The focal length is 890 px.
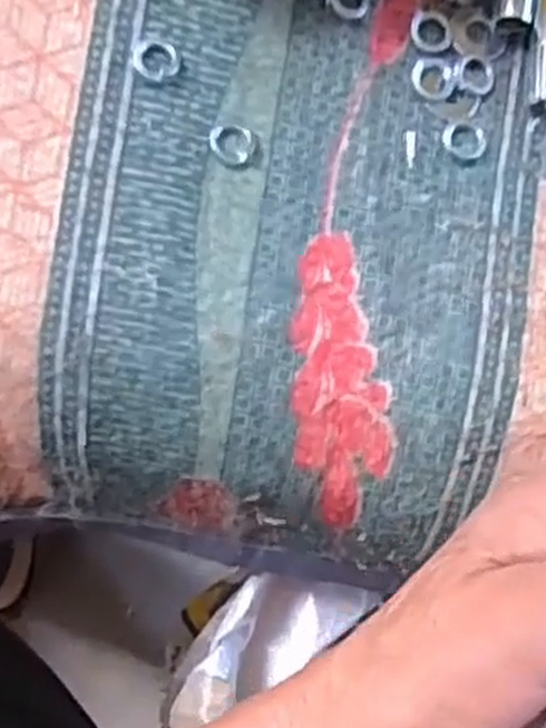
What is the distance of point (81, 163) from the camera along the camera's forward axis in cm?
27.2

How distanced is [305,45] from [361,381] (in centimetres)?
10.3

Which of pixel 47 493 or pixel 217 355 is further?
pixel 47 493

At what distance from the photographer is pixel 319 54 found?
0.29 m

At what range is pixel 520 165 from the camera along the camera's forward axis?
0.29 m

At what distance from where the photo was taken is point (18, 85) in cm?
27.4

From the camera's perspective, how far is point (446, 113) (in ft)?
0.95

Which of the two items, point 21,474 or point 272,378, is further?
point 21,474

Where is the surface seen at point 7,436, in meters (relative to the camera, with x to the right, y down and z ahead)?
(-0.082, 0.024, 0.280)

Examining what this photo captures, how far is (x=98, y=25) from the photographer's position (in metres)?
0.28

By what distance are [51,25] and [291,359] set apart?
0.12 m

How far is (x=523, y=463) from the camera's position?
274mm

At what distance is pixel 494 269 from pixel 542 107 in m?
0.06

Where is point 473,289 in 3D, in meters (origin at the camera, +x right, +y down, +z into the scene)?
(0.062, -0.022, 0.279)

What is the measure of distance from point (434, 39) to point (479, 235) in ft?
0.21

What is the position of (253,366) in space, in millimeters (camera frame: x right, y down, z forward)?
(-5, 2, 268)

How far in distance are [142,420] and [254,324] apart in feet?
0.15

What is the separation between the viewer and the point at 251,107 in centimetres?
28.3

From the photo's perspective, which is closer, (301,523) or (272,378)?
(272,378)

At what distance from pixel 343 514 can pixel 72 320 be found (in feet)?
0.34

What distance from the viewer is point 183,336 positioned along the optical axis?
267 mm
